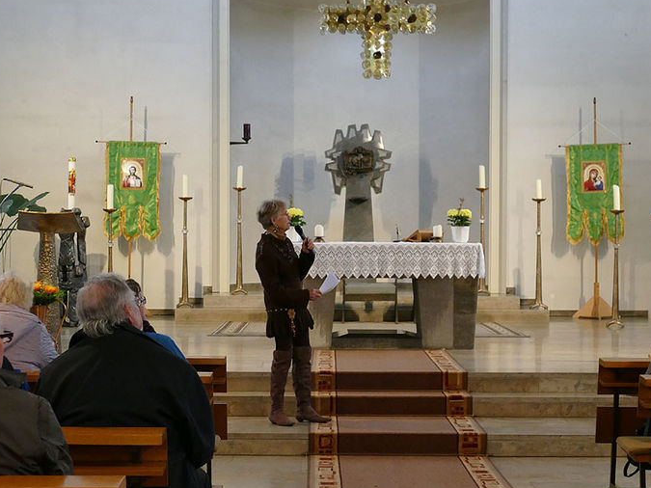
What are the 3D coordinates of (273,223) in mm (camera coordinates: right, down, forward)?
(-325, -129, 5729)

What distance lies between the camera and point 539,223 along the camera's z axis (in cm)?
1104

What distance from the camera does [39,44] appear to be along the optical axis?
1134 centimetres

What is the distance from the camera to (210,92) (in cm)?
1140

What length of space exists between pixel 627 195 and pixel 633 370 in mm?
7159

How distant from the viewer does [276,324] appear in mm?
5826

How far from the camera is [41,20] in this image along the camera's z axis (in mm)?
11349

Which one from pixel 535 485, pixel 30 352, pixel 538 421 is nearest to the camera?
pixel 30 352

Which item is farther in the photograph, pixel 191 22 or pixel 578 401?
pixel 191 22

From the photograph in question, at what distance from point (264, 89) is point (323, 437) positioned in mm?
7642

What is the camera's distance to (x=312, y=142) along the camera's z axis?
1284cm

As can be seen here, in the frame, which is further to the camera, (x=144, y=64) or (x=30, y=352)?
(x=144, y=64)

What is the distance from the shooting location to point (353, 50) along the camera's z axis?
42.5 ft

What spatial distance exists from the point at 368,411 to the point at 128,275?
5.58 m

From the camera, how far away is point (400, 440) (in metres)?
5.83

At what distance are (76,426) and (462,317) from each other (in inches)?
216

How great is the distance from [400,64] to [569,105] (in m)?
2.55

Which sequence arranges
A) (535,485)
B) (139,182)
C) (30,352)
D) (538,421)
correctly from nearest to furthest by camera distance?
(30,352)
(535,485)
(538,421)
(139,182)

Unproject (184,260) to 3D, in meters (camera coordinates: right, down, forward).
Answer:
(-1.64, 0.20, 10.67)

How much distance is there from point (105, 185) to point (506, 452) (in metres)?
7.03

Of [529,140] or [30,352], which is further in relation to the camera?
[529,140]

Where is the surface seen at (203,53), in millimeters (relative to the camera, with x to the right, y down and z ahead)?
(-1519, -2359, 11411)

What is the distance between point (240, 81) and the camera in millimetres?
12423
